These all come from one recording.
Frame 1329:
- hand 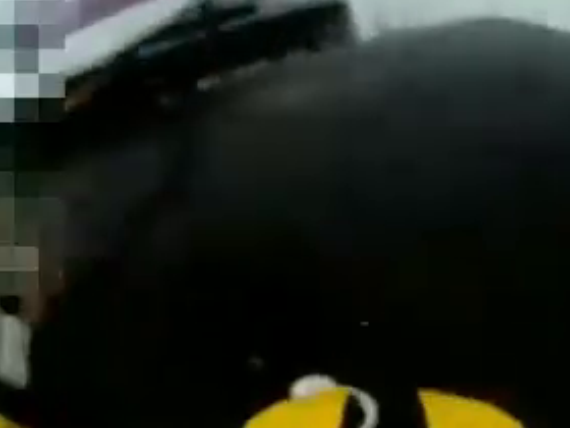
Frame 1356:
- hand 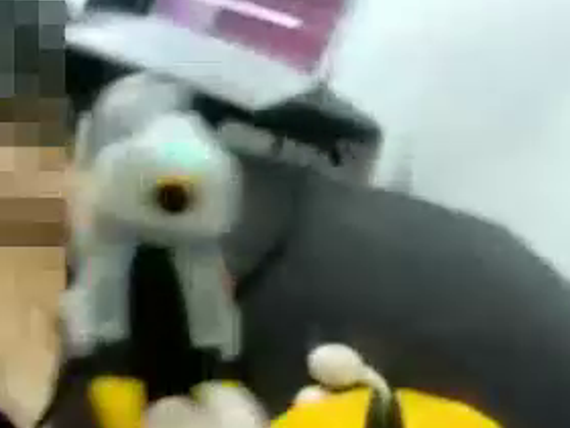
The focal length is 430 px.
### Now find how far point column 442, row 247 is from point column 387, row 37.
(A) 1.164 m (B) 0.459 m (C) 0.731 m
A

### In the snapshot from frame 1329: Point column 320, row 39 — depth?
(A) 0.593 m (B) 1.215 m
B

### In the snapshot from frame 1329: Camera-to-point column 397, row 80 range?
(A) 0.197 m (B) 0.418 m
B

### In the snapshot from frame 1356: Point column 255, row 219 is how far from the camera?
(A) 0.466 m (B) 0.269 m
A

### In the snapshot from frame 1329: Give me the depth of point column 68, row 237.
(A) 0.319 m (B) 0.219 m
A

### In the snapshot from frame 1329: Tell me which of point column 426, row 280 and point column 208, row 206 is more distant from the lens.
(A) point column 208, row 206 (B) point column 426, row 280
A

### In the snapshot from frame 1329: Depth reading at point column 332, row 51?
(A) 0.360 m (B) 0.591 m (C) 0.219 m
B

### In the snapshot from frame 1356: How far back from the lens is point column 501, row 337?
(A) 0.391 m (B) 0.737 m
A

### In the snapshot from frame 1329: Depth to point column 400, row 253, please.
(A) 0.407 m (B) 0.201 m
B

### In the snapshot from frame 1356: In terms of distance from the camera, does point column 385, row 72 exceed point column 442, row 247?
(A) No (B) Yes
B

